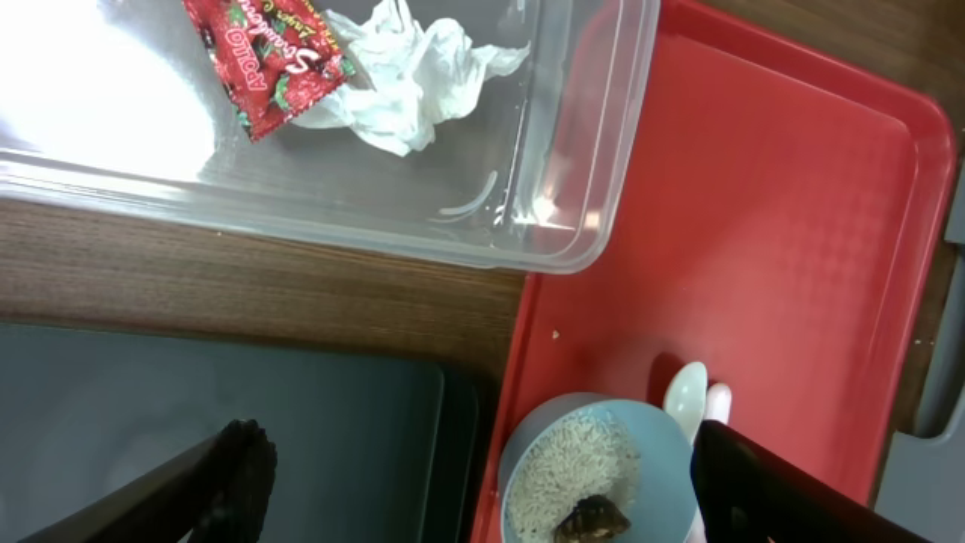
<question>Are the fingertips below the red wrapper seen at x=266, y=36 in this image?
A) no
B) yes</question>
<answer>B</answer>
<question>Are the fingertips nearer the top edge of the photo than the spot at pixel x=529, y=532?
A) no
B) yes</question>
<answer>B</answer>
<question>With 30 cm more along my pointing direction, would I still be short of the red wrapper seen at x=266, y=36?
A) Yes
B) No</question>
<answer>B</answer>
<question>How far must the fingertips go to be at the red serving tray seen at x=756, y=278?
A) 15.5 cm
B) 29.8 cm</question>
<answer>B</answer>
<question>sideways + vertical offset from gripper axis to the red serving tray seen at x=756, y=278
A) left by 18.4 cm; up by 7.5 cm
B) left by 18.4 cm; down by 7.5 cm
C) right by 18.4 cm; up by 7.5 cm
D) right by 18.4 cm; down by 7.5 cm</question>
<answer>D</answer>
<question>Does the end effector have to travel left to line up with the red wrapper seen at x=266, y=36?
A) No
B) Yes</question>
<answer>B</answer>
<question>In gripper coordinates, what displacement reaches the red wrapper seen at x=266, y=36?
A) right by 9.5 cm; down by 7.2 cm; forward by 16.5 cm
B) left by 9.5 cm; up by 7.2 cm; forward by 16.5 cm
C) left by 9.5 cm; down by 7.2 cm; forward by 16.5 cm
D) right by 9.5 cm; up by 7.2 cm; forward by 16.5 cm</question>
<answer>B</answer>
